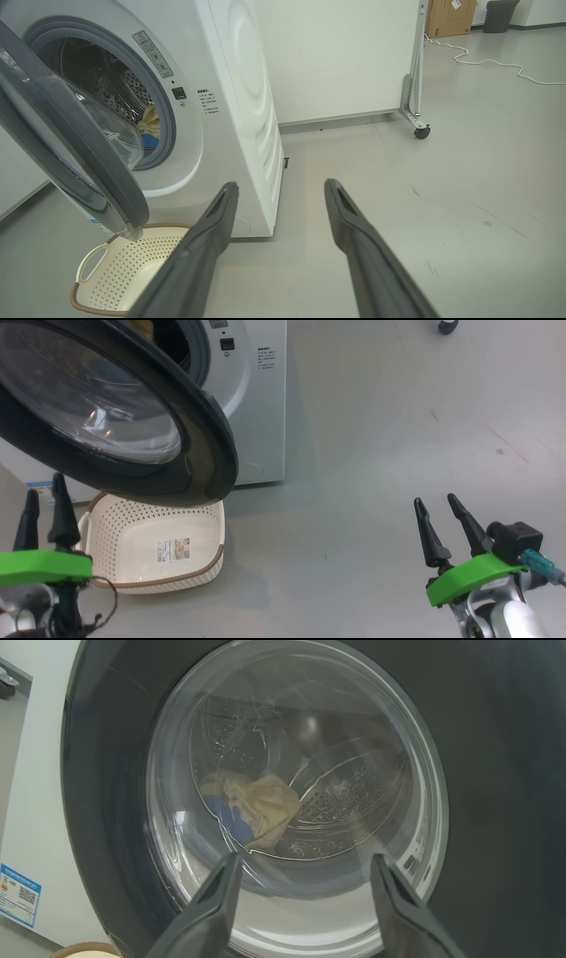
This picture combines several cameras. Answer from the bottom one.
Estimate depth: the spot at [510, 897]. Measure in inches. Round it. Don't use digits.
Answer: Eight inches.
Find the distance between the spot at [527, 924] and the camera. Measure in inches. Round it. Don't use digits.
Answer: Eight inches.
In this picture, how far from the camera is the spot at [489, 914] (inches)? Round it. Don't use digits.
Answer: Nine inches.
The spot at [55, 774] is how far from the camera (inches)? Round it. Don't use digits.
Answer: Sixteen inches.
